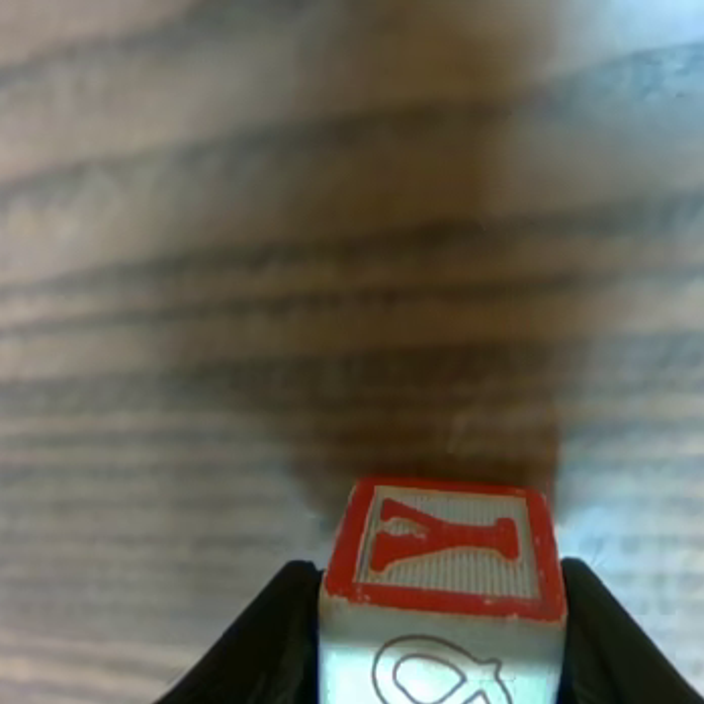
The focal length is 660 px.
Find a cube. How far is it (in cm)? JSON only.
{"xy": [442, 597], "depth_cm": 7.9}
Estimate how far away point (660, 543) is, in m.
0.107
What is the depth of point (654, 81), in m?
0.081
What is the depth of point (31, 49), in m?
0.086
